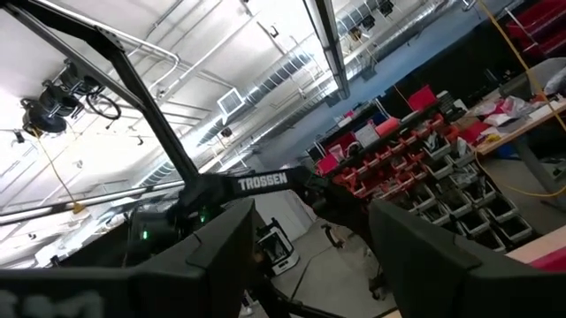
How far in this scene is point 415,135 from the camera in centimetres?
203.1

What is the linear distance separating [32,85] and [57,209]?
3.732 ft

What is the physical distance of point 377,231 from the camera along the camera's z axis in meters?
0.10

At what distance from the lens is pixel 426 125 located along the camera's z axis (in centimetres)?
201.3

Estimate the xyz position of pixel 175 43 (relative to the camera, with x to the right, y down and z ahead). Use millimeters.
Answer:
(-1089, -1173, 2861)

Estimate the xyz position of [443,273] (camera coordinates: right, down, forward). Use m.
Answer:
(0.036, 0.026, 0.064)

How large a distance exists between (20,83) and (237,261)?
3039mm

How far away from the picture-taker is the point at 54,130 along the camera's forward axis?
2501mm

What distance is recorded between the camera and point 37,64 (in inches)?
85.70

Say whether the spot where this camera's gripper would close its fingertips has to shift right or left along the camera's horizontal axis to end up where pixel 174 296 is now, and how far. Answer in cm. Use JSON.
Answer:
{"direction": "left", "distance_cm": 2.8}

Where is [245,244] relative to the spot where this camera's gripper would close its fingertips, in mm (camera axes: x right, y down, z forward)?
(-22, 7, -21)

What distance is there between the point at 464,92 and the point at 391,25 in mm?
1484

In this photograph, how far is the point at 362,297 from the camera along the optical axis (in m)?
2.71

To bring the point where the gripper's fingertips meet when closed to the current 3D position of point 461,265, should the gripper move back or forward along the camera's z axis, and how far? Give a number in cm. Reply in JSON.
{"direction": "back", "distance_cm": 5.0}

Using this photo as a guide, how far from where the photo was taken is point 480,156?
192.0cm

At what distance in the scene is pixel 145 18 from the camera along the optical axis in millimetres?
2401

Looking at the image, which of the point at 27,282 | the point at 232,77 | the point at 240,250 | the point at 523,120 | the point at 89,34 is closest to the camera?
the point at 27,282

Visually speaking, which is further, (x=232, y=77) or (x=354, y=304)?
(x=232, y=77)

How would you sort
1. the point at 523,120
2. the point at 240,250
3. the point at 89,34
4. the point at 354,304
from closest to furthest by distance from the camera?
the point at 240,250 → the point at 89,34 → the point at 523,120 → the point at 354,304

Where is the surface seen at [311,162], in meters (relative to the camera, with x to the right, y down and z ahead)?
(0.507, 0.030, 5.256)

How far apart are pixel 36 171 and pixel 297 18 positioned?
353.7cm

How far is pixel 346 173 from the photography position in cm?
234.2

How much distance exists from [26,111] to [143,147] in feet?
5.79

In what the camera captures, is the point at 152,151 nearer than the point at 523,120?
No

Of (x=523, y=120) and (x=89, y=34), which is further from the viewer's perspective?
(x=523, y=120)

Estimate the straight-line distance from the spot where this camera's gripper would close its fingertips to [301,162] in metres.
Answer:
5.22

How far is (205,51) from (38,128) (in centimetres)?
174.2
